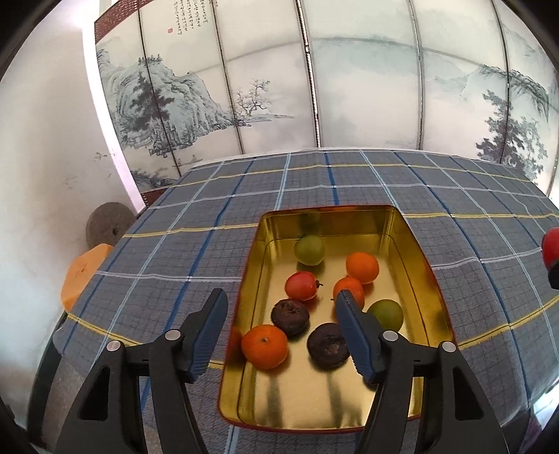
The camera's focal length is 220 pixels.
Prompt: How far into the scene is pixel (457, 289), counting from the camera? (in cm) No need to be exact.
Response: The depth is 18cm.

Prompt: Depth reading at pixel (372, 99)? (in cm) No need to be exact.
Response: The depth is 71cm.

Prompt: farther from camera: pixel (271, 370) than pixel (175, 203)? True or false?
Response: false

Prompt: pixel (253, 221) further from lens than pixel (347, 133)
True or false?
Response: false

